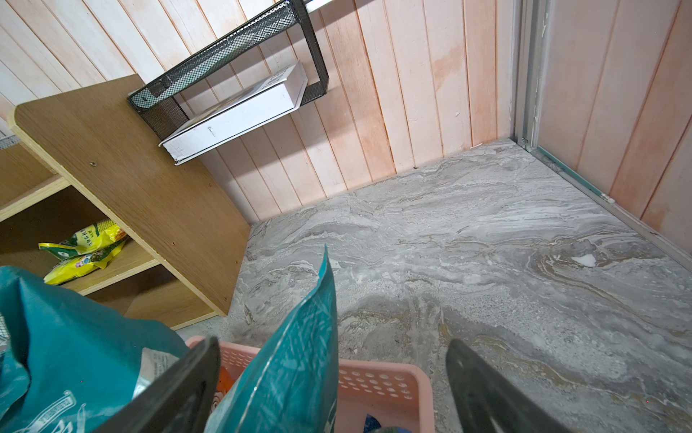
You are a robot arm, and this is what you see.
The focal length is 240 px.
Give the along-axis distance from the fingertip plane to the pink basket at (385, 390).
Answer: 0.092 m
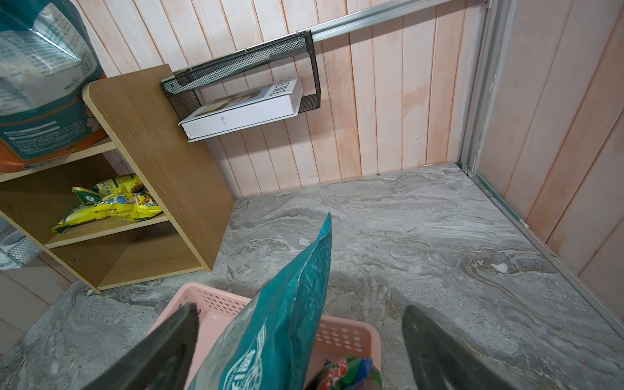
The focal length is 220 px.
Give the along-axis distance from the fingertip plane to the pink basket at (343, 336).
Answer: 0.124 m
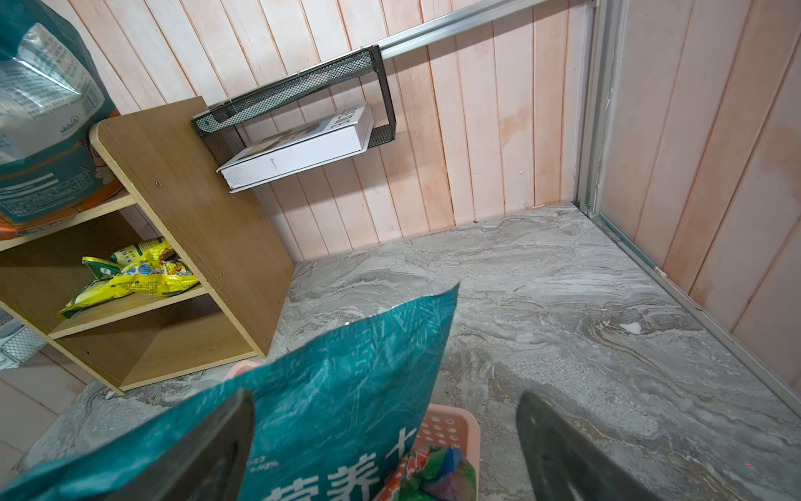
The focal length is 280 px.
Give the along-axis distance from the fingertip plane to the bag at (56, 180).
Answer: 0.248 m
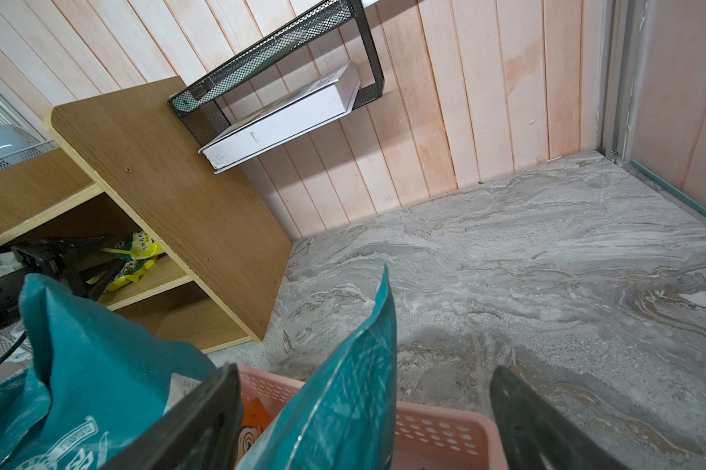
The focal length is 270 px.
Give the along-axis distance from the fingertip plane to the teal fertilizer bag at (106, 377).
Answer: 0.053 m
